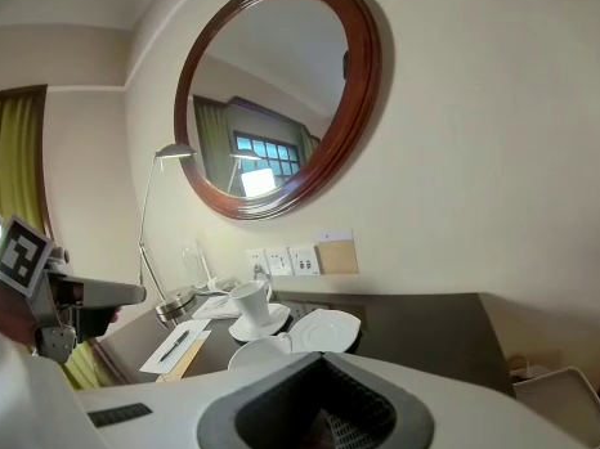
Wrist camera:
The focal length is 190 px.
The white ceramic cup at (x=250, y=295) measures 2.8 inches across.
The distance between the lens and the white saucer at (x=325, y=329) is 14.9 inches.
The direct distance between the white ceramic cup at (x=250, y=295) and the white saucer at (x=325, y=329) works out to 6.7 inches.
